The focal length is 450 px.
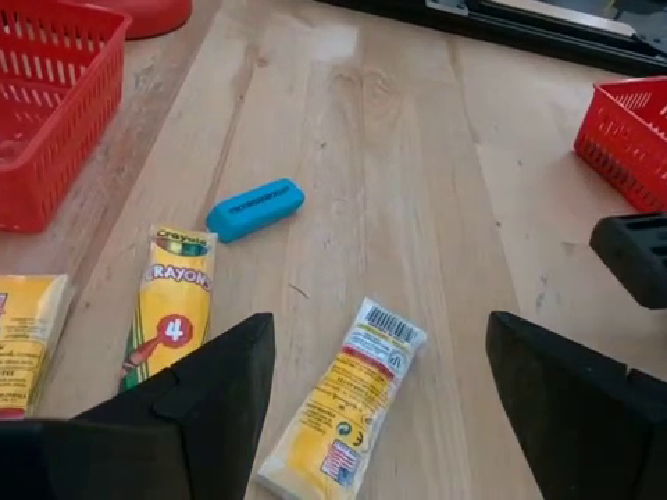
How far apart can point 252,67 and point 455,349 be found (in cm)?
28.1

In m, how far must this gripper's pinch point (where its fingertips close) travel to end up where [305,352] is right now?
0.117

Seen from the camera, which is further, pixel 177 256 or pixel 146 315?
pixel 177 256

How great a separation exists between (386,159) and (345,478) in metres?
0.227

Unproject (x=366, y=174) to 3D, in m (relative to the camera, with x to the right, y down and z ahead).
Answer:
(0.023, -0.053, 0.316)

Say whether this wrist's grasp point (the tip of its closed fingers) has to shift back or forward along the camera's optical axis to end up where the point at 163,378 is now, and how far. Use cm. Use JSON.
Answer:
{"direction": "back", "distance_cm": 3.8}

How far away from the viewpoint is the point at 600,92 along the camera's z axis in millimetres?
360

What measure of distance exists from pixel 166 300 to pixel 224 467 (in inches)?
5.30

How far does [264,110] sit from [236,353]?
29.0 cm

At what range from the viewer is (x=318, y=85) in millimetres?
380

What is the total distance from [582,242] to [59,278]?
1.051ft

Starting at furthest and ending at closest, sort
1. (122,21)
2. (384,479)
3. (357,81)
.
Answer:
(357,81) → (122,21) → (384,479)

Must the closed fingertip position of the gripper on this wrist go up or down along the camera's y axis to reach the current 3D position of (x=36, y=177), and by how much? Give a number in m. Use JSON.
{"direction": "up", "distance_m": 0.053}

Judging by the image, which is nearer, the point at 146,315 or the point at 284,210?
the point at 146,315

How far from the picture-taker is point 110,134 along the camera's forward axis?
0.291 meters

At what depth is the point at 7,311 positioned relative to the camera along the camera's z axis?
0.180 metres

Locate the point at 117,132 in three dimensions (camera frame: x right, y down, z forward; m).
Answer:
(-0.141, -0.076, 0.293)

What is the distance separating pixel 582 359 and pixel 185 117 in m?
0.302

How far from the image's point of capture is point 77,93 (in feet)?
0.739

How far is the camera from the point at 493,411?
218 mm

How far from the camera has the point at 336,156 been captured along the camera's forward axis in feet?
1.058

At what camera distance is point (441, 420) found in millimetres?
210

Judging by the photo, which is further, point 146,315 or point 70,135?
point 70,135

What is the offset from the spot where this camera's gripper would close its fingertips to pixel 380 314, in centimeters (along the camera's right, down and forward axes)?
(1.1, 1.2, 11.0)

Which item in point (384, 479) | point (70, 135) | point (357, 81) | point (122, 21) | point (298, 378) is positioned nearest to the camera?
point (384, 479)

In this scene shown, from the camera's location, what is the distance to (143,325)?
0.619 ft

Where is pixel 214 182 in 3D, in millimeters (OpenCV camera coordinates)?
(-74, -42, 281)
